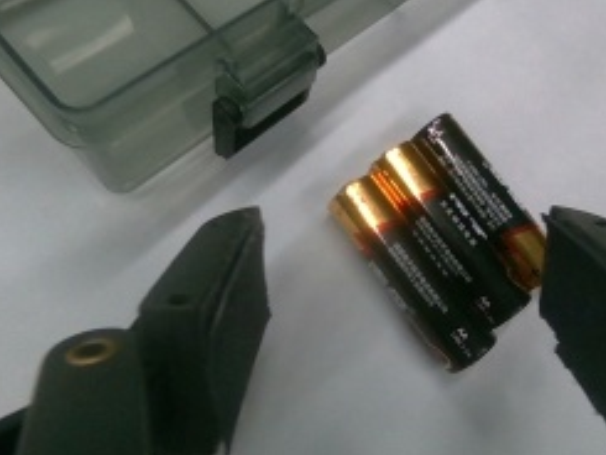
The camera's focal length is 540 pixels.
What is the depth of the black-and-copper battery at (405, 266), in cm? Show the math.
Physical size ≈ 5.0 cm
Edges: (345, 186), (476, 360)
Size in the image = √((476 - 345)² + (360 - 186)²) = 218 px
Depth = focal length × physical size / size in the image = 540 × 5.0 / 218 = 12.4 cm
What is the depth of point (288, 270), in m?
0.129
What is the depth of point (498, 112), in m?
0.159
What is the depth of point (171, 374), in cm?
6.7
